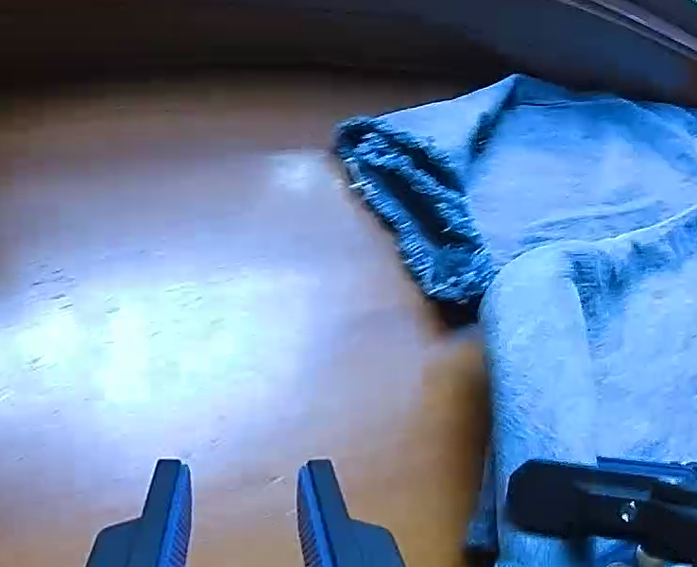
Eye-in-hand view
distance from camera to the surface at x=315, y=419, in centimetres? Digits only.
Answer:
20.2
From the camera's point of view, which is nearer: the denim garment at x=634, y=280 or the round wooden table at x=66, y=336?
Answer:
round wooden table
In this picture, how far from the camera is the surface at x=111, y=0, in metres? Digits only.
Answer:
0.260
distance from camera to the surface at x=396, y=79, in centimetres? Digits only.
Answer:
37.7
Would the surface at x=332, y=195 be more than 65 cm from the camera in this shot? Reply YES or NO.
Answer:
NO
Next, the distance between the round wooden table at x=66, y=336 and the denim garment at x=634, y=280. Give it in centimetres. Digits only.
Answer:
30.2
